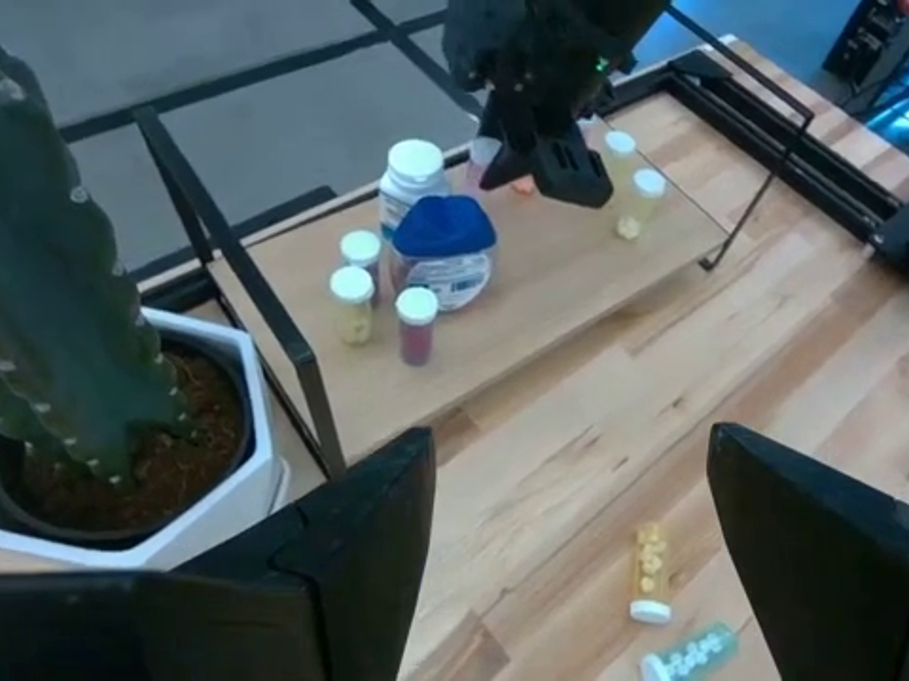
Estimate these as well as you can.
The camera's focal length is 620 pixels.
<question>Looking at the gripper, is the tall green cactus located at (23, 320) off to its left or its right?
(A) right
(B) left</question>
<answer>B</answer>
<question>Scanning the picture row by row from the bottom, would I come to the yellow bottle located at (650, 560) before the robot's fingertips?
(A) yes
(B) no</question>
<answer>A</answer>
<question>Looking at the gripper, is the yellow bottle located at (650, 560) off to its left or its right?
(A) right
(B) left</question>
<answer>A</answer>
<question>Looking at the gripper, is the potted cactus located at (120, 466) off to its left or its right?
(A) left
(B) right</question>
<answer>A</answer>
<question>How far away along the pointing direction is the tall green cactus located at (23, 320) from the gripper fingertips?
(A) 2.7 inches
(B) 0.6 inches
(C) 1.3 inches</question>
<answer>A</answer>
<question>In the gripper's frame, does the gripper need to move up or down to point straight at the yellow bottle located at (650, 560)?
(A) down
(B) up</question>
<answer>A</answer>
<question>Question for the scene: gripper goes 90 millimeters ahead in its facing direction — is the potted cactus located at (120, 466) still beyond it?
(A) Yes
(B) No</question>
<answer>A</answer>
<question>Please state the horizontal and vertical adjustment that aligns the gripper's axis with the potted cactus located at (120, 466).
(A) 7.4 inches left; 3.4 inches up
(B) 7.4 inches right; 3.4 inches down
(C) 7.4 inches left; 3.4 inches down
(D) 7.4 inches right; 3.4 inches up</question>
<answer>C</answer>
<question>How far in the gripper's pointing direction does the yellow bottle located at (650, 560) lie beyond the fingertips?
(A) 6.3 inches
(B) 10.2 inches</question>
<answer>B</answer>
